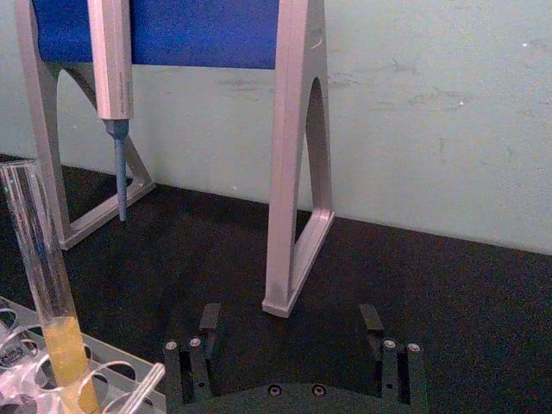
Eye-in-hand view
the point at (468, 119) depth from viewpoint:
32.9 cm
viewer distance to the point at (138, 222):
44.3 cm
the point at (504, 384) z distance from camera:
24.8 cm
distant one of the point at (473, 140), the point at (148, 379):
the point at (473, 140)
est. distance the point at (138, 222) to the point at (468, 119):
39.9 cm
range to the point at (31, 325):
22.5 cm
